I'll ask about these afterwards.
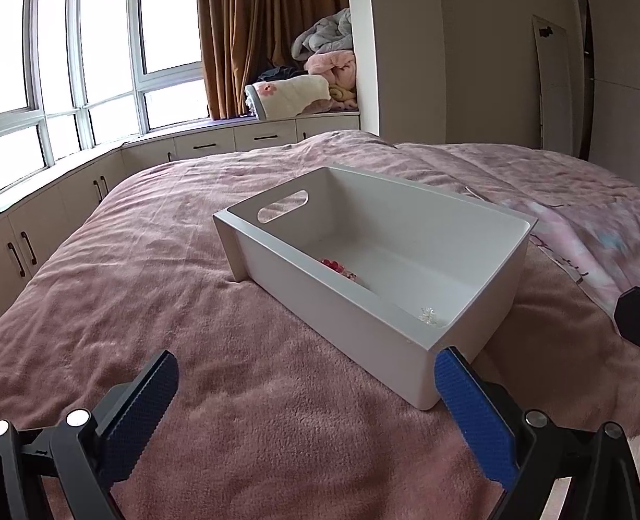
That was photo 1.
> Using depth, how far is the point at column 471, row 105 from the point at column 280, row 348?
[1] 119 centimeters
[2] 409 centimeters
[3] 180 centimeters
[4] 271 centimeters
[3] 180 centimeters
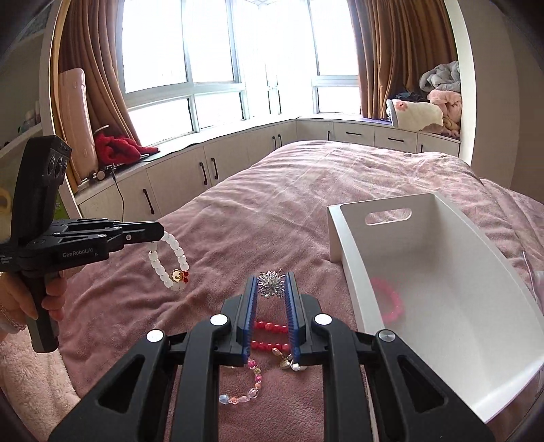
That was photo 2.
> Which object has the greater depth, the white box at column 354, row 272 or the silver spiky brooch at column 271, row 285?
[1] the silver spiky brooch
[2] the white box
[2] the white box
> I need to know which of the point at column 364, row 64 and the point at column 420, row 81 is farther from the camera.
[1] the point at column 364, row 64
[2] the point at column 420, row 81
[1] the point at column 364, row 64
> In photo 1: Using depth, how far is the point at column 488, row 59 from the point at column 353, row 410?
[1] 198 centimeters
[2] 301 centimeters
[1] 198 centimeters
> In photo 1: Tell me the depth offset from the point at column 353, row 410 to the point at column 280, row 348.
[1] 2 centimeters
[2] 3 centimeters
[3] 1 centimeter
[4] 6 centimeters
[4] 6 centimeters
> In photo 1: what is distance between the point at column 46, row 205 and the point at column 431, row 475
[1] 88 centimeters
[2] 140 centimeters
[2] 140 centimeters
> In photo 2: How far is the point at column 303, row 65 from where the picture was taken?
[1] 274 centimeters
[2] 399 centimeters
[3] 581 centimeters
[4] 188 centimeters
[4] 188 centimeters
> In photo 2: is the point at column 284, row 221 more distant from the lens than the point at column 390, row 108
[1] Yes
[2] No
[2] No
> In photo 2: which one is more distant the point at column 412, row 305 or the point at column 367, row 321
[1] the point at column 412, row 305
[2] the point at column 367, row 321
[1] the point at column 412, row 305
